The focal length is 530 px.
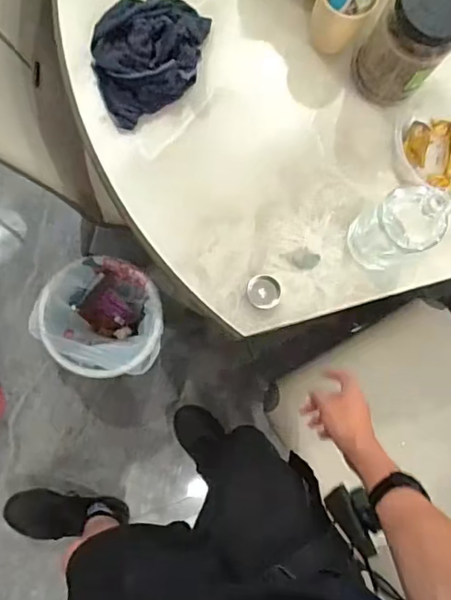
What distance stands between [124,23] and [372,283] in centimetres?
48.9

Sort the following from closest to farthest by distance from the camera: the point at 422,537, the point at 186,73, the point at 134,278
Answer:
the point at 422,537, the point at 186,73, the point at 134,278

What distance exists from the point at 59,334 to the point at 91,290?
5.18 inches

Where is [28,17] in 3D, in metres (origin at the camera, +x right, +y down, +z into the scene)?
(-0.317, -0.453, 0.864)

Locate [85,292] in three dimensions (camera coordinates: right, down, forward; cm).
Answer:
(-33.3, -1.8, 126.6)

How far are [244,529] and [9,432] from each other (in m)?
1.052

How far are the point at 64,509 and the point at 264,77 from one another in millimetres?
1037

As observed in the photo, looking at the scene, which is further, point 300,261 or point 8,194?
point 8,194

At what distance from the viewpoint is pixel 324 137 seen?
0.771 m

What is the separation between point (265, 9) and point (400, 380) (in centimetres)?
72.7

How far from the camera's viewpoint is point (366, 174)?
771 mm

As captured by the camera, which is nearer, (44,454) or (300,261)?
(300,261)

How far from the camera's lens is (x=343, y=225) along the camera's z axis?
0.756 metres

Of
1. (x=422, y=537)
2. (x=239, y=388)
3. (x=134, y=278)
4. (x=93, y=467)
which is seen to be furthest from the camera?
(x=239, y=388)

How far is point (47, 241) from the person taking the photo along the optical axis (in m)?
1.454

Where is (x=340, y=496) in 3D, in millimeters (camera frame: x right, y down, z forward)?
(114, 196, 522)

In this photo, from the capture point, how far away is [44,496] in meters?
1.252

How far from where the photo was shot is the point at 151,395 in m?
1.427

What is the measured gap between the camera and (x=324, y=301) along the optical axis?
74.5 cm

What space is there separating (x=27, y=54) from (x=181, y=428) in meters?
0.949

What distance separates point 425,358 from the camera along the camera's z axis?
3.536ft

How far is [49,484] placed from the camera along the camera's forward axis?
4.499 ft

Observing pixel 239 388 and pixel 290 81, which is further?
pixel 239 388
